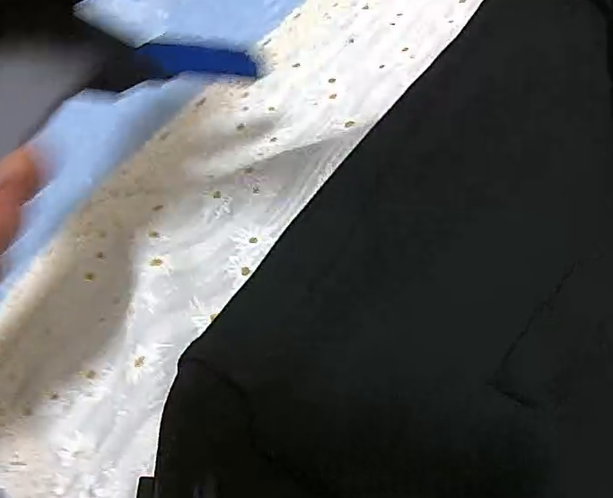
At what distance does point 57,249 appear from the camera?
1.037 feet

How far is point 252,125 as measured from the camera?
31.7cm

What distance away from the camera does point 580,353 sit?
0.164 metres

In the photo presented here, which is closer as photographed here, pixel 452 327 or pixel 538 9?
pixel 452 327

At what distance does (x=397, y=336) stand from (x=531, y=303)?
50mm

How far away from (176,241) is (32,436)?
13.1 cm

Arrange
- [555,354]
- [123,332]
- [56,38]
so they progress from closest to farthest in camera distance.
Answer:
[56,38] < [555,354] < [123,332]

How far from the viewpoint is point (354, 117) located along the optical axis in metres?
0.299

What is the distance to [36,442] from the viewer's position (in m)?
0.251

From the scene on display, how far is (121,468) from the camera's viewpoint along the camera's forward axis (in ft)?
0.743

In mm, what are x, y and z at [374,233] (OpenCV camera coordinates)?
(26, -6, 206)

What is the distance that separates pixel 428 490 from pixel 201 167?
0.218m

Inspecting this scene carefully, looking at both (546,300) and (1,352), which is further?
(1,352)

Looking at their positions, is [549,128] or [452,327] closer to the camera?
[452,327]

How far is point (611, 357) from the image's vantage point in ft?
0.524

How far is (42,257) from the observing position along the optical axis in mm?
319

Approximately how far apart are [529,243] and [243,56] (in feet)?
0.469

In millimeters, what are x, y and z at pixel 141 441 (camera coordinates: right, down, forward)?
(-73, 87, 231)

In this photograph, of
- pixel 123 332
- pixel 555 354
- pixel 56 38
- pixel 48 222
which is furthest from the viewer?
pixel 48 222

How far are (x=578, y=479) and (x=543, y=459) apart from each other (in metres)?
0.013

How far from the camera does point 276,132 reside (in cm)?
30.9

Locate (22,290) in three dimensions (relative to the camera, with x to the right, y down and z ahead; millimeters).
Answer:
(-175, 22, 311)

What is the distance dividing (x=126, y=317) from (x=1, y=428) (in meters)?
0.102
